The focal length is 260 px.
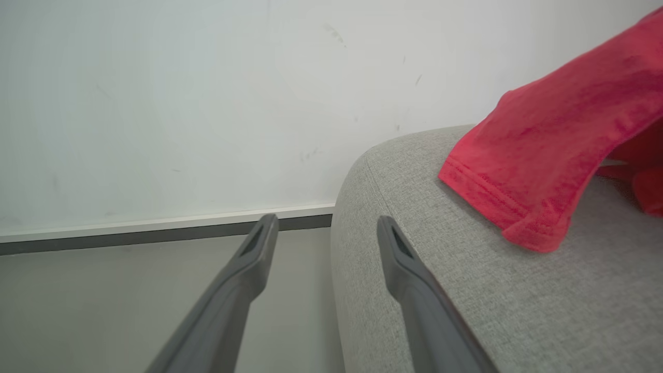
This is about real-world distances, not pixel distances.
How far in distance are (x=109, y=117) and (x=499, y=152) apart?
0.63m

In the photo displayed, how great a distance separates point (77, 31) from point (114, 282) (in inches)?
19.02

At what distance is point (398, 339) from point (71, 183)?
28.99 inches

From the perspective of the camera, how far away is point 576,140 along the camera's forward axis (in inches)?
4.27

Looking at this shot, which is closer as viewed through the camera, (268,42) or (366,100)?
(268,42)

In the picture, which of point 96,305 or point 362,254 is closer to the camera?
point 362,254

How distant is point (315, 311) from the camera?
0.49 m

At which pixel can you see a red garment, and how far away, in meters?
(543, 156), 0.125 meters

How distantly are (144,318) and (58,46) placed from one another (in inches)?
19.72

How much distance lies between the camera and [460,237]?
0.512 ft

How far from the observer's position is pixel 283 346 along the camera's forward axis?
1.418ft

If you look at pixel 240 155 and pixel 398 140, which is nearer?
pixel 398 140

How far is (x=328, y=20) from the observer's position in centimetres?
41.6

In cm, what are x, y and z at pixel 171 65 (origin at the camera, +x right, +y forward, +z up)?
(-27.4, 43.2, 24.6)

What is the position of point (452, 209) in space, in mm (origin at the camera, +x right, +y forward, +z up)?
(84, 174, -2)

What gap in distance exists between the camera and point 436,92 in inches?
19.63

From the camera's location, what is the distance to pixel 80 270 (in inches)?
22.36

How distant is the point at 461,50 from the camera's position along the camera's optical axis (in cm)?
45.7
